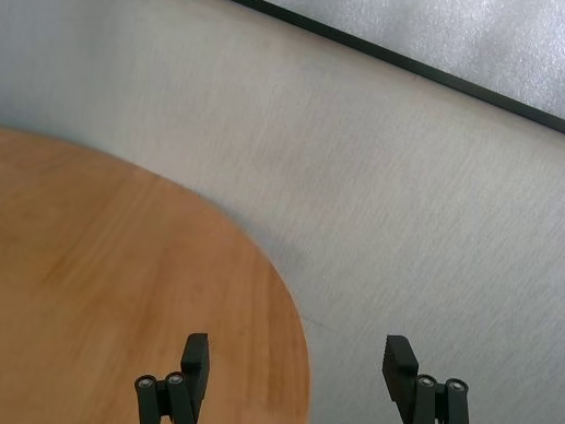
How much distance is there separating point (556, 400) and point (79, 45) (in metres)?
0.79

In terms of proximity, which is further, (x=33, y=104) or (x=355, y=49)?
(x=33, y=104)

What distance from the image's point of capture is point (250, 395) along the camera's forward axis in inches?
12.52

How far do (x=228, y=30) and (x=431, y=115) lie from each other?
9.88 inches

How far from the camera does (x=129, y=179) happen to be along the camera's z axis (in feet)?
1.82

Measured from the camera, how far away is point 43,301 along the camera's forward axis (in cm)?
32.7

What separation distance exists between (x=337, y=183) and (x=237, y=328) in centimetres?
24.1

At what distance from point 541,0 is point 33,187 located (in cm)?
54.0

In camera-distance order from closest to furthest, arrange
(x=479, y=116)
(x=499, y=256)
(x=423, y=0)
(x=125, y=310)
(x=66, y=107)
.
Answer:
(x=125, y=310)
(x=423, y=0)
(x=479, y=116)
(x=499, y=256)
(x=66, y=107)

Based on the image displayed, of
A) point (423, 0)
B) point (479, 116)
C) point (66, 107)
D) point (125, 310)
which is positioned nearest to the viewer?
point (125, 310)

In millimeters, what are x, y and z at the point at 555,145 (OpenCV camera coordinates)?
(292, -70, 470)

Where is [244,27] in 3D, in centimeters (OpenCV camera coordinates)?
(-4.4, -21.1, 50.3)

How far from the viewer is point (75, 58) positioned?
564 millimetres

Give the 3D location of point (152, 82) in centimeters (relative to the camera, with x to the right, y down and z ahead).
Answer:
(-16.6, -16.5, 55.2)

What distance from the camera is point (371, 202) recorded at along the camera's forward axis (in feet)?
1.78

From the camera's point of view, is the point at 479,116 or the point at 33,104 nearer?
the point at 479,116

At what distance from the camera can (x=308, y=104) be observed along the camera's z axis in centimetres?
51.7

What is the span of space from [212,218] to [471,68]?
0.33m

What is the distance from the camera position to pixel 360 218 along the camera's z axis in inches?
21.74

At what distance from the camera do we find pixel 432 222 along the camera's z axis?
0.53 meters

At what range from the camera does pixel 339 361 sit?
2.086 ft

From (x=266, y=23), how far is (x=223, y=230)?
0.796ft

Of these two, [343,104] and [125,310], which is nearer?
[125,310]
